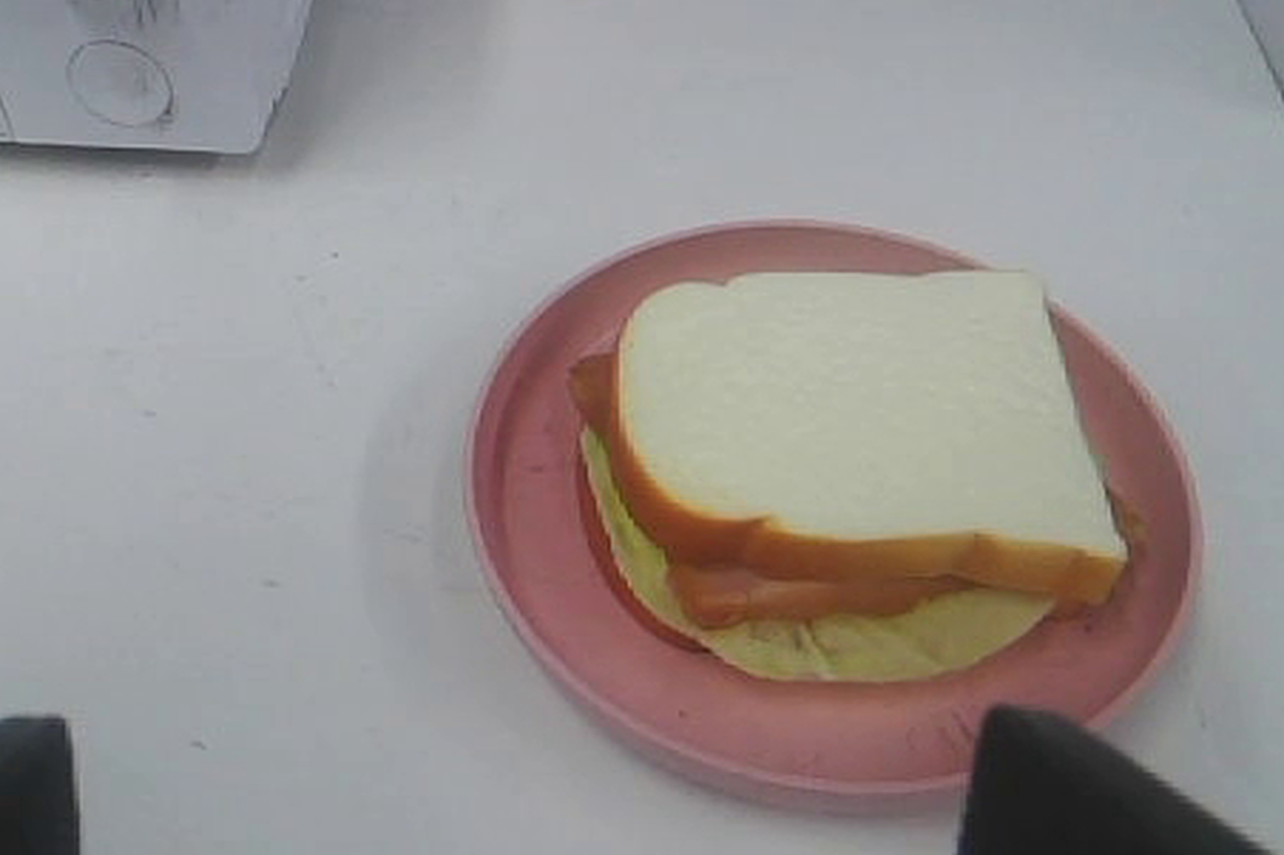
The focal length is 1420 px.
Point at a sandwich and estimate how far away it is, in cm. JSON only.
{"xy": [845, 472], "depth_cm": 38.6}
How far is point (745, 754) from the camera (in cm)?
38.5
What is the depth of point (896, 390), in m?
0.41
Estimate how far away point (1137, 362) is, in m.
0.49
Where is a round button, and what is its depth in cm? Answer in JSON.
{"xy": [112, 75], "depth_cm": 50.0}
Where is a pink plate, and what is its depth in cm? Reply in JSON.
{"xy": [782, 742], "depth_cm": 38.5}
